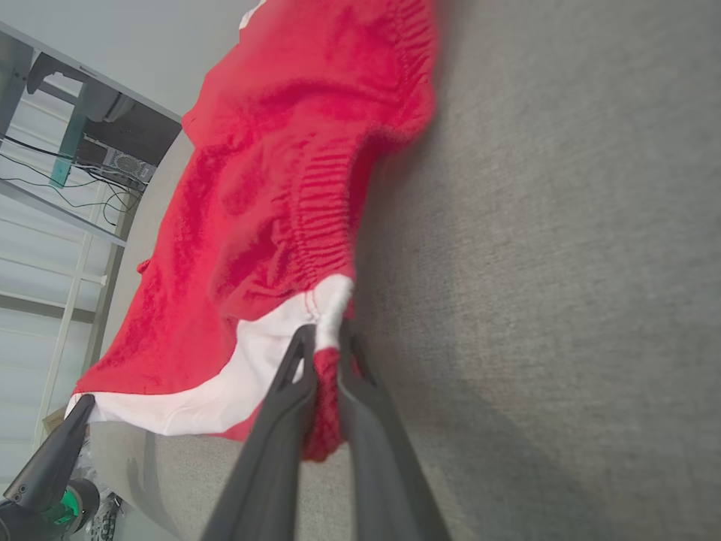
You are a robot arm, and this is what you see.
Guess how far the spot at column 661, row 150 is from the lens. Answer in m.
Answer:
0.085 m
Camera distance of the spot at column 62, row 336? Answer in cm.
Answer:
147.7 cm
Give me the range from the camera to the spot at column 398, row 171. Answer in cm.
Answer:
13.7 cm
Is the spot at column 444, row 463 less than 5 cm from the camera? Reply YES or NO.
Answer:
NO
